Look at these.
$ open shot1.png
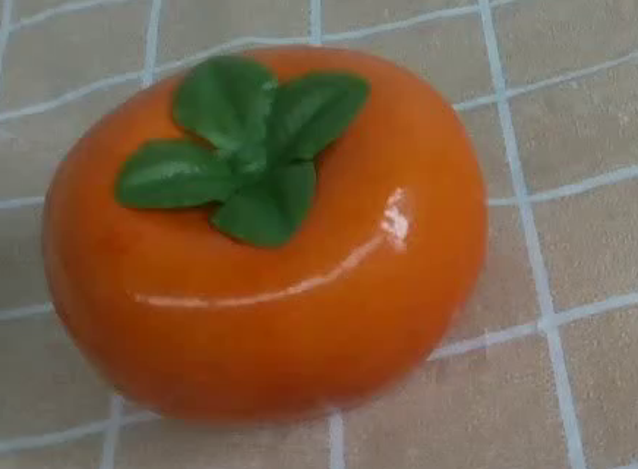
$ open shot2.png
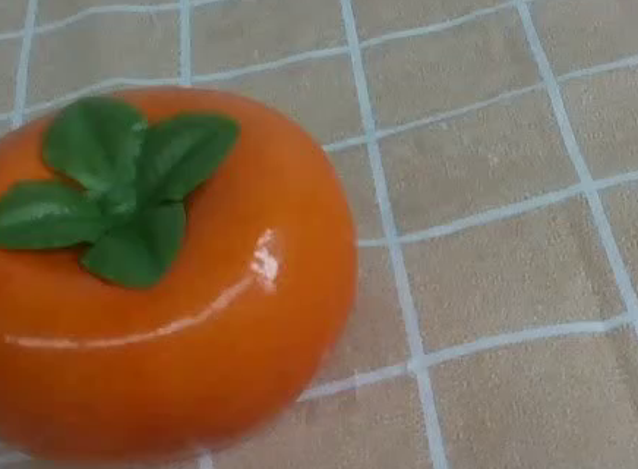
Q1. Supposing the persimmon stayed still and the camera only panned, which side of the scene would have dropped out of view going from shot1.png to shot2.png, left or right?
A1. left

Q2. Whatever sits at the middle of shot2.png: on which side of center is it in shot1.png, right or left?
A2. right

